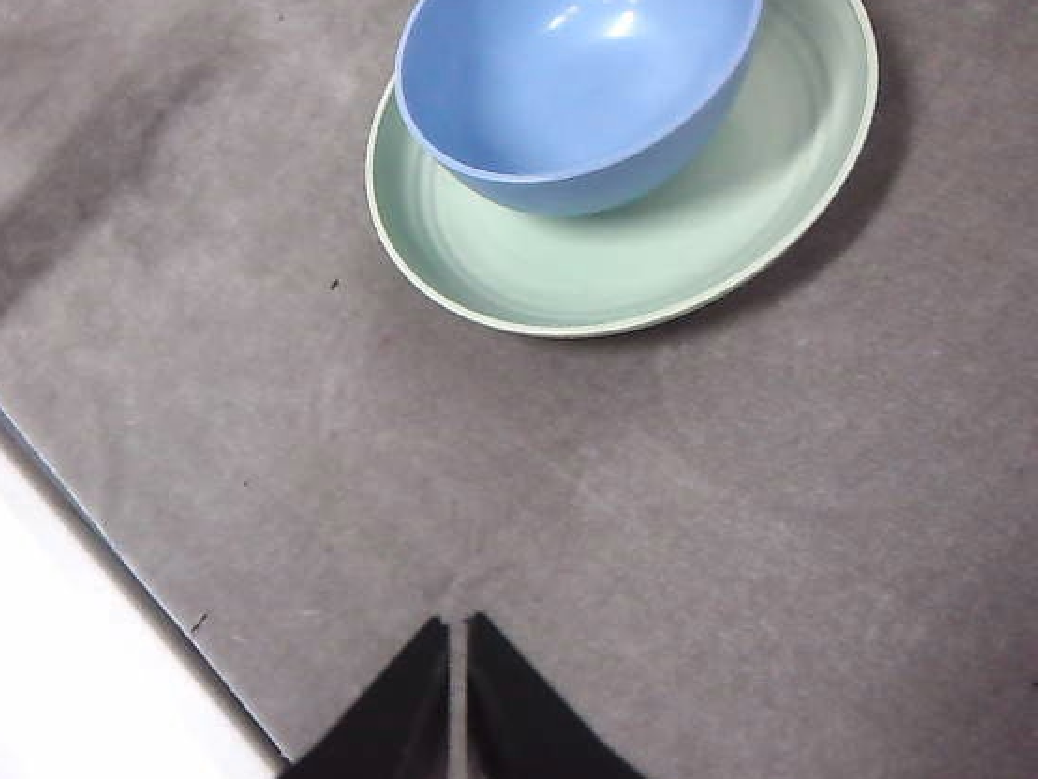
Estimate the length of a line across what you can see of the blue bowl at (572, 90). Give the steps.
Actual size ≈ 11.8 cm
Opposite edges: (398, 105), (727, 105)
Apparent size = 727 - 398 = 329 px
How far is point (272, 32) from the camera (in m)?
0.453
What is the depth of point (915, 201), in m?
0.299
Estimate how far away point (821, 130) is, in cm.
31.3
